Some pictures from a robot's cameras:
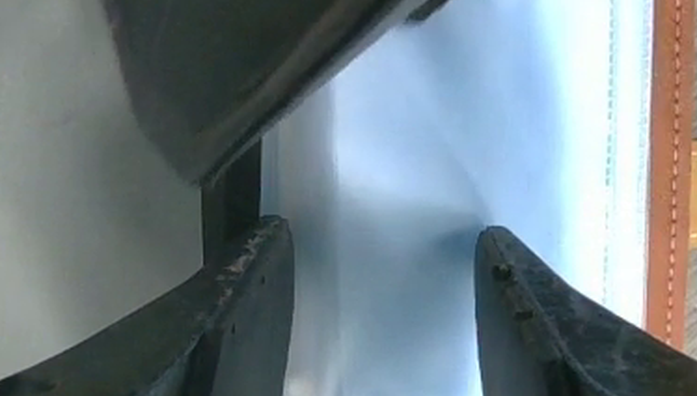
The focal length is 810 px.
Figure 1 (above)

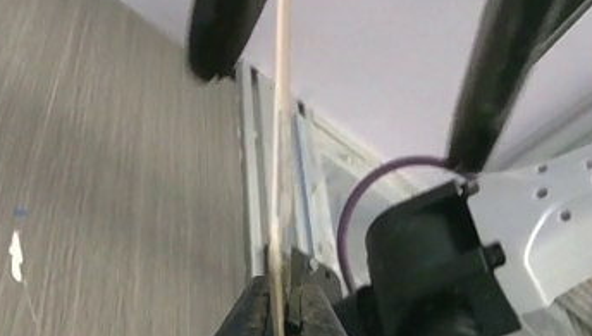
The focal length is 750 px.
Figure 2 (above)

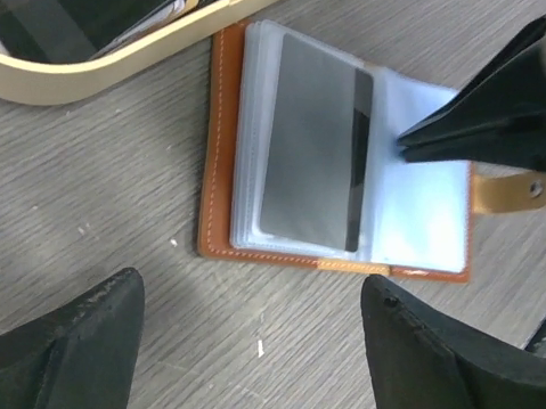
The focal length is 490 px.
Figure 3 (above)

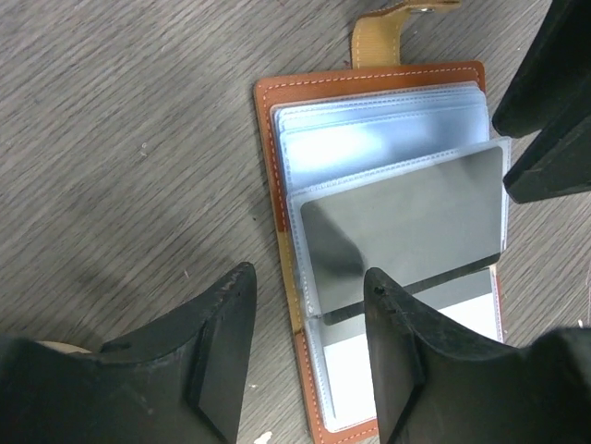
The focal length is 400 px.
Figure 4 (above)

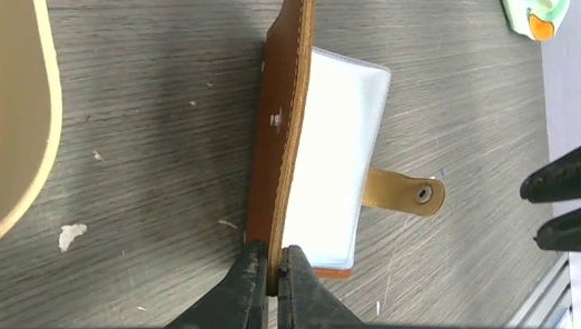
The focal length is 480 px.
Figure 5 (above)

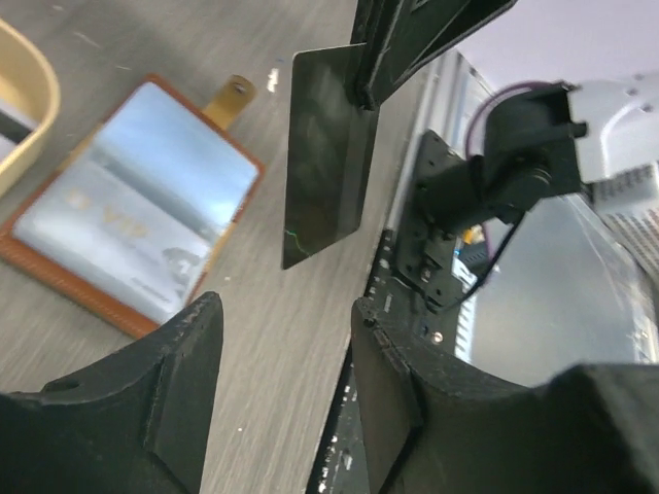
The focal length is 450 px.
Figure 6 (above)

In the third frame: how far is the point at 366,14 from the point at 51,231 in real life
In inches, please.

Best guess: 7.3 in.

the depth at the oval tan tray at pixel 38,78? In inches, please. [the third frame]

Somewhere near 5.3 in.

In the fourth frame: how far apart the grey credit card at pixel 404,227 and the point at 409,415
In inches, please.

approx 3.6 in

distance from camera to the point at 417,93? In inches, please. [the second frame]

About 28.3 in.

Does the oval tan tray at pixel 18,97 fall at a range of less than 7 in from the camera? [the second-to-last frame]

Yep

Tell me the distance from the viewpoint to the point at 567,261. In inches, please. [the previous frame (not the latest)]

Looks like 22.6 in.

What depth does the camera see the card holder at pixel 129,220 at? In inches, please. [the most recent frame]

Roughly 9.6 in.

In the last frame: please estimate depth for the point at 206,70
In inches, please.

I'd say 13.1 in.

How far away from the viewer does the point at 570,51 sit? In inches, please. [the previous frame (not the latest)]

Somewhere near 20.7 in.

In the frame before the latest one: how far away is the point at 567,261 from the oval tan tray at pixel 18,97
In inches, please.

~24.4 in

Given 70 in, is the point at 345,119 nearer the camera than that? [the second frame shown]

Yep

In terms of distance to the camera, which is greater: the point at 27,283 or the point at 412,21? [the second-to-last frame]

It's the point at 412,21.

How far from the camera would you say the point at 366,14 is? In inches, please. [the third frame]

It's 10.1 in away.

